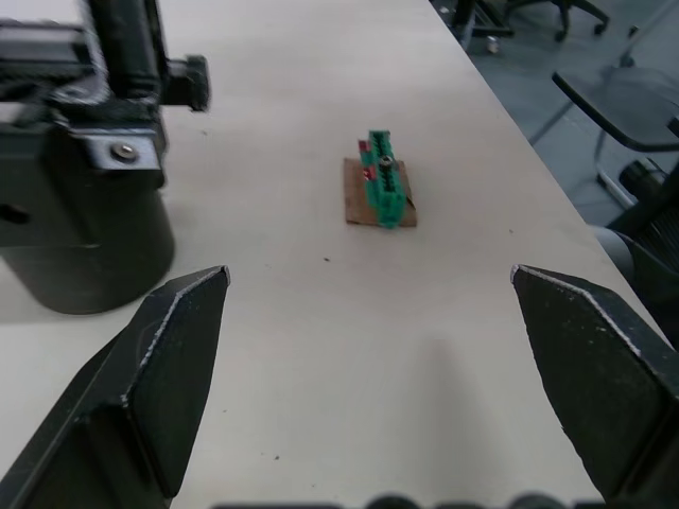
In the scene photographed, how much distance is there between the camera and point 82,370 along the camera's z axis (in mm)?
62

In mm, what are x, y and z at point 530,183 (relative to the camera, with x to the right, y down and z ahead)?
(88, -32, 190)

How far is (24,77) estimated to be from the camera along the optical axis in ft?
0.338

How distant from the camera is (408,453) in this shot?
11.3cm

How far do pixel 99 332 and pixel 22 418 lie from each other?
29 mm

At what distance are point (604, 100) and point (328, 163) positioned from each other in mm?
1018

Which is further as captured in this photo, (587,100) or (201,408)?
(587,100)

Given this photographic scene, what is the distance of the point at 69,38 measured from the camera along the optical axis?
0.107m

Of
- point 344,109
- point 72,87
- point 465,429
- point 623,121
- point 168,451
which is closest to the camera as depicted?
point 168,451

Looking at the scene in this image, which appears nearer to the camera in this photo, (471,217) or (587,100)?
(471,217)

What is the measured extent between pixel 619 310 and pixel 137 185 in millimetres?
113

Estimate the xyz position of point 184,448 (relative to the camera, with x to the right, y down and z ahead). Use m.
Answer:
(-0.027, 0.034, 0.072)

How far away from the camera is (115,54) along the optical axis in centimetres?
8.7

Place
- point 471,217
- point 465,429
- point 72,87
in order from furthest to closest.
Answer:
point 471,217, point 465,429, point 72,87

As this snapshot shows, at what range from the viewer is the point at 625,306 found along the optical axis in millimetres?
72

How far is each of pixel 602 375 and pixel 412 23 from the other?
1.028ft

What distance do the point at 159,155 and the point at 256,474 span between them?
0.082 meters

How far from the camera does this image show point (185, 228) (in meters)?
0.160

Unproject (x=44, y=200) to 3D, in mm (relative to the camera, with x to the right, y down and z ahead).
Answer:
(-63, -11, 88)

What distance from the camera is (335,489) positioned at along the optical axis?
10.6 cm

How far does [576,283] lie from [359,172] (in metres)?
0.120

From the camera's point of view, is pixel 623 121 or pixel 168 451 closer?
pixel 168 451

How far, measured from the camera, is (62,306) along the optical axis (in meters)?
0.128
